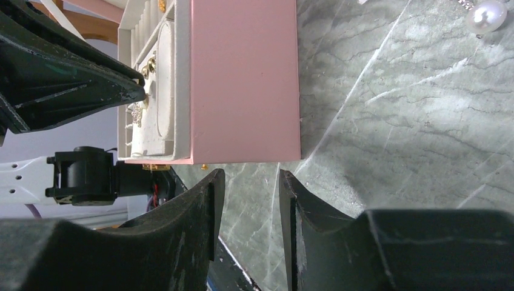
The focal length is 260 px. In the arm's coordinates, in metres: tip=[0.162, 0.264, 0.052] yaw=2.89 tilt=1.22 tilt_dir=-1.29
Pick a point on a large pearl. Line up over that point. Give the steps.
Large pearl: at (486, 16)
Spot straight below the gripper: (309, 175)
Offset right in the image ≈ 0.098 m
Offset up in the image ≈ 0.061 m
Image right, in the arm's axes = (cos(yaw), sin(yaw)) = (cos(2.89), sin(2.89)) = (-0.969, 0.249)
Image up, in the arm's axes = (-sin(yaw), cos(yaw)) = (-0.249, -0.969)
Move = offset right * image right + offset up * image up = 0.098 * (-0.969, 0.249) + 0.061 * (-0.249, -0.969) = (-0.110, -0.035) m
Goal = tip + move = (0.162, 0.264) + (-0.110, -0.035) = (0.052, 0.229) m
Distance to move = sqrt((-0.110)^2 + (-0.035)^2) = 0.115 m
Lined up to begin with (within 0.02 m)? 0.115 >= 0.02, so no
